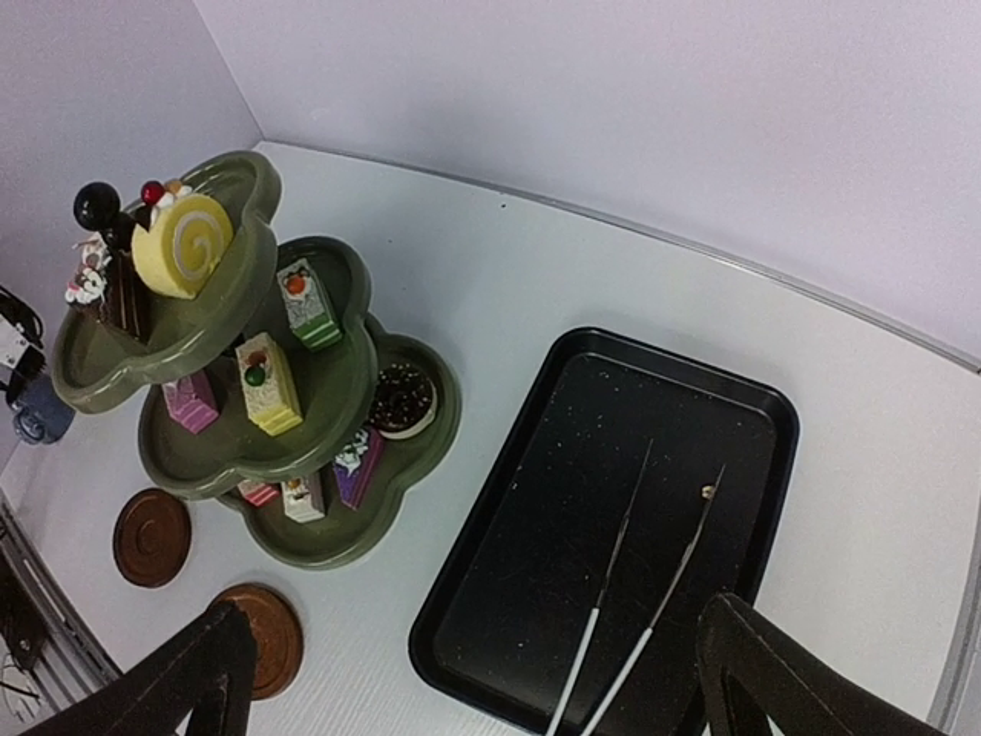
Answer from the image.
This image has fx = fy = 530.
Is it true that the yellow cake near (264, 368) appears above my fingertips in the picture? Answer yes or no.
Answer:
Yes.
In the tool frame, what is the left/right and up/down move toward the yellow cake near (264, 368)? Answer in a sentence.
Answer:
The gripper should go 0.142 m left and 0.061 m down.
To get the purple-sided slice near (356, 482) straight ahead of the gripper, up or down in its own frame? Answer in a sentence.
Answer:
It's down in the gripper's frame.
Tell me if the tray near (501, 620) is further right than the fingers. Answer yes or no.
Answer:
Yes.
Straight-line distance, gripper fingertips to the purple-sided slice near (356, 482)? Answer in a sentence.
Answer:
Distance is 0.369 m.
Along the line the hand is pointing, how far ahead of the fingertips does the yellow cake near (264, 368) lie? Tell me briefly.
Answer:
About 0.244 m.
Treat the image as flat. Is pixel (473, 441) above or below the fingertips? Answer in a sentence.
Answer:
In the image, pixel (473, 441) is above the fingertips.
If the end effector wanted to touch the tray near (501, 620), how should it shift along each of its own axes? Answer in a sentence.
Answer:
The TCP reaches the tray near (501, 620) after a tool-frame translation of 0.021 m right, 0.268 m down and 0.201 m forward.
